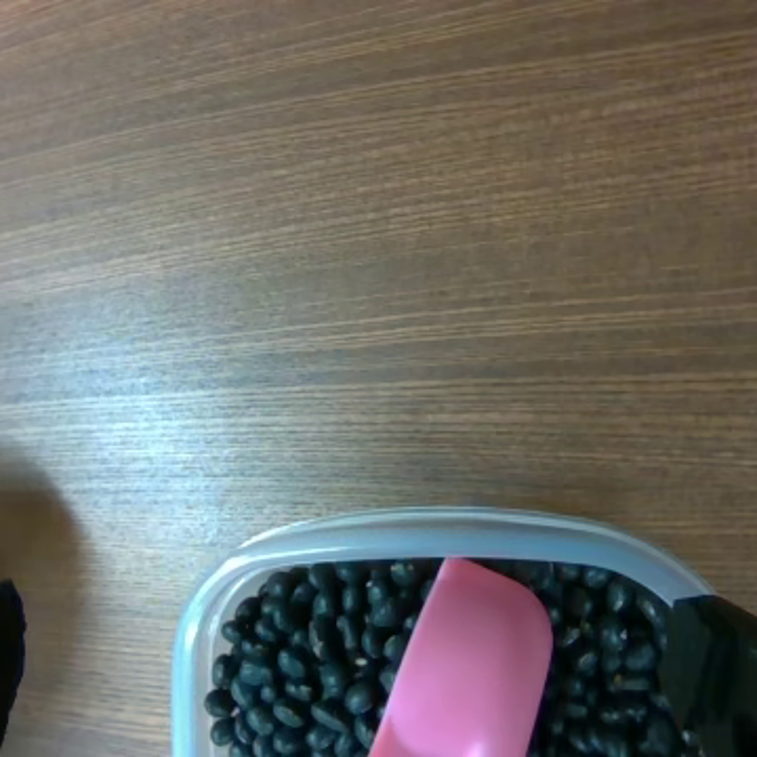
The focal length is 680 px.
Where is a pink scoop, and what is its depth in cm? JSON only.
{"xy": [461, 707], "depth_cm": 16.7}
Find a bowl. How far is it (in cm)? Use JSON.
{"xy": [415, 533], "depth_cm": 18.8}
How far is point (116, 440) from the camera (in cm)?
31.6
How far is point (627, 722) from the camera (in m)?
0.19
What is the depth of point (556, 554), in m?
0.17
